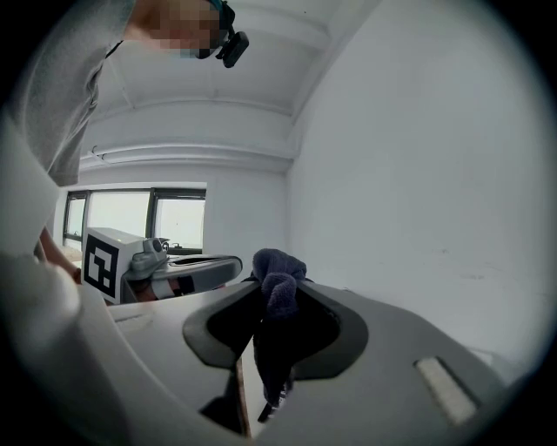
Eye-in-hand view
### Checking: how far is the spot at pixel x=361, y=261 from the cloth at x=277, y=266 in millimeters? Tell me briefly.
About 701 mm apart.

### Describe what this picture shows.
A fisheye view shows a black gripper with a dark bluish cloth over a pale surface in a white room, with a person leaning in at the left and windows behind.

### The spot at pixel x=239, y=118 and the spot at pixel x=366, y=204: which is further from the camera? Tell me briefly.
The more distant is the spot at pixel x=239, y=118.

### How far does the camera sit from the cloth at x=277, y=266 in millimeters? Tell me briefly.
It's roughly 109 mm from the lens.

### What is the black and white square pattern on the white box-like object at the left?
It is a square fiducial marker, the kind used for camera tracking.

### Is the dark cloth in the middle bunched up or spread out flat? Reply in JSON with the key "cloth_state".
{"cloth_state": "bunched up"}

